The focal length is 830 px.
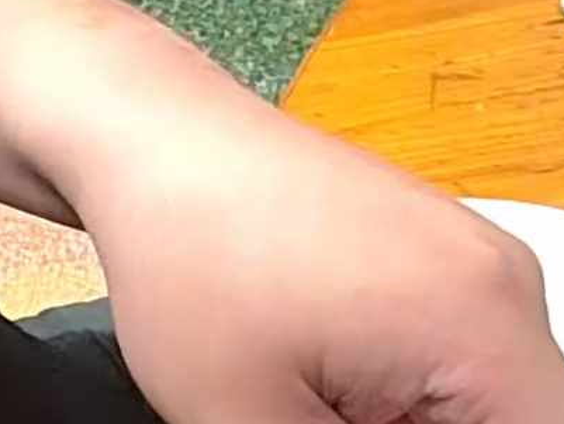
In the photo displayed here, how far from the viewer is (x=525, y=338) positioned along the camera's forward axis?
0.15 metres

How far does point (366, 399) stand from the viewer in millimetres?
159

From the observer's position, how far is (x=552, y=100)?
48.0 centimetres

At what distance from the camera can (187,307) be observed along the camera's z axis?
0.17m

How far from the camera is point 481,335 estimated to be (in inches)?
5.98

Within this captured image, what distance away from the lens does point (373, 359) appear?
15.3 centimetres

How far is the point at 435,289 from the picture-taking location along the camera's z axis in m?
0.15

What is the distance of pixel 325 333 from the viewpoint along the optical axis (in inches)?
6.11

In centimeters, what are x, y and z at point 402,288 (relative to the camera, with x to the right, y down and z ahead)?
(2.2, 1.4, 15.3)

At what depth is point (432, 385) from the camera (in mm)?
152
